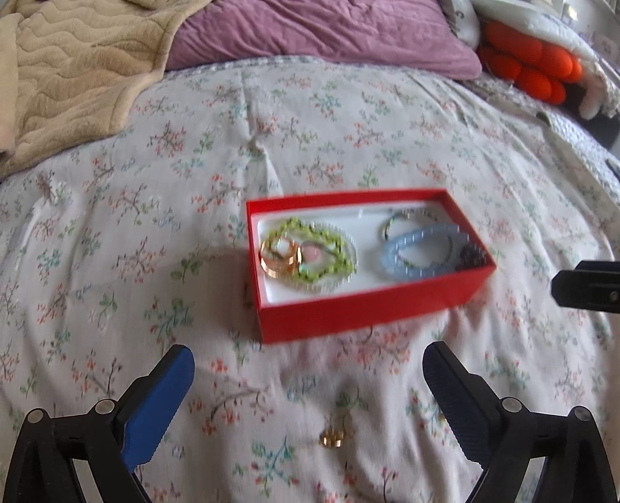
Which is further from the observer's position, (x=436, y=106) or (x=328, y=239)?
(x=436, y=106)

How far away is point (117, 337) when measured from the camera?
18.6 cm

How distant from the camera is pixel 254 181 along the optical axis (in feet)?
0.95

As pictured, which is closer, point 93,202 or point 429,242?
point 429,242

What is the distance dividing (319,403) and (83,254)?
0.28 m

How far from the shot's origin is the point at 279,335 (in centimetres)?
18.7

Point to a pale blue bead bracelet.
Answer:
(418,251)

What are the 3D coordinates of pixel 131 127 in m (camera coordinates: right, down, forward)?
(-0.265, -0.196, 0.326)

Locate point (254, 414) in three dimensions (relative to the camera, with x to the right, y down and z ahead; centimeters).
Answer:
(-3.6, 10.0, 16.2)

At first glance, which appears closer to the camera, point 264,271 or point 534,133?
point 264,271

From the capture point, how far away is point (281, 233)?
0.21 metres

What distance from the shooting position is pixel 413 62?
53.9 centimetres

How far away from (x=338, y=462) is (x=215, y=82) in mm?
502

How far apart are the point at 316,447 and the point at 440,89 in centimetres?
59.0

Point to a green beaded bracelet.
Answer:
(317, 247)

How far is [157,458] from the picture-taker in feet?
0.45

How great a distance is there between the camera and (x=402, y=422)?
168mm

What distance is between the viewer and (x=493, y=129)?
39.2cm

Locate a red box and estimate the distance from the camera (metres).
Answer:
[371, 305], 0.180 metres

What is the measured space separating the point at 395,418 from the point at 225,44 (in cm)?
67.5
